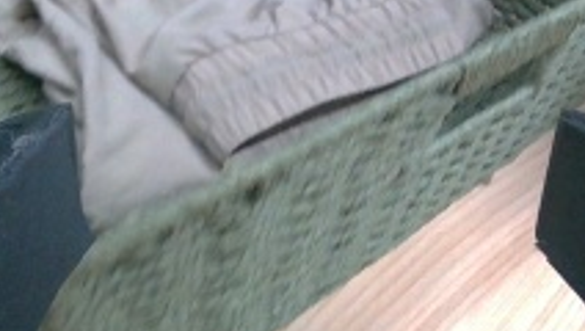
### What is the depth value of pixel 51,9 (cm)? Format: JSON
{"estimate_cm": 27.3}

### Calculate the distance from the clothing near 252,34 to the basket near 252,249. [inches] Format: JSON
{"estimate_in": 5.8}

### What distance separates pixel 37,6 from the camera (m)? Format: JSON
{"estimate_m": 0.274}

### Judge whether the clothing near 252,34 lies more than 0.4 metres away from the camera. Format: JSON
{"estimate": false}

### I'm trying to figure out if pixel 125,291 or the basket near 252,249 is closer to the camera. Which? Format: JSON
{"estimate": "pixel 125,291"}

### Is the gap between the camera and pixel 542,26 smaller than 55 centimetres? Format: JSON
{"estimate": true}

